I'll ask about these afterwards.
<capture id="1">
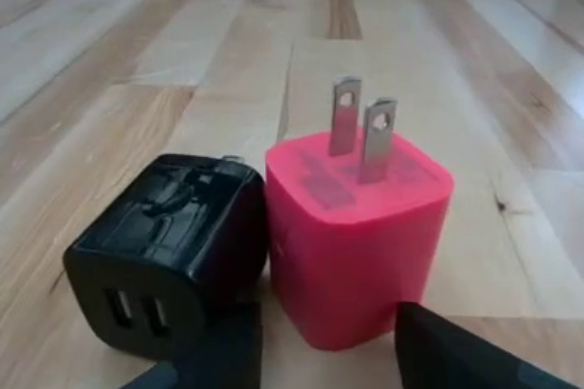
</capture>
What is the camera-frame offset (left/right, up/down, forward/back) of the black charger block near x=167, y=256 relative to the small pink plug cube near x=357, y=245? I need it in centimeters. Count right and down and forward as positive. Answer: (-4, +0, +0)
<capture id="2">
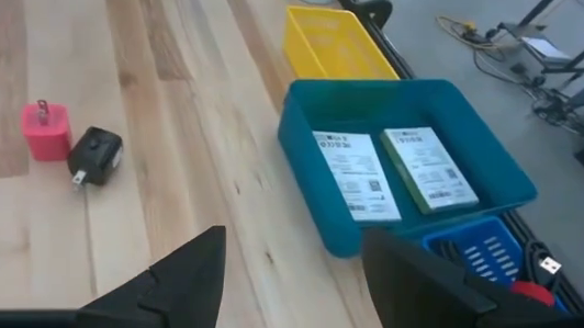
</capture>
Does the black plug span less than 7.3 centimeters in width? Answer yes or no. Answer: Yes
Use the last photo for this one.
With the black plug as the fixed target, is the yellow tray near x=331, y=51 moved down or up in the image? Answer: down
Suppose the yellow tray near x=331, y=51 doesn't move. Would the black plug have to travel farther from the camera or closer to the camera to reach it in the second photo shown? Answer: farther
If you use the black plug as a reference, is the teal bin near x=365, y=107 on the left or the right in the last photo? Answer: right
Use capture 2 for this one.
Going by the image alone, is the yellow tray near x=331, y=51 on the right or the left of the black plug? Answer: right
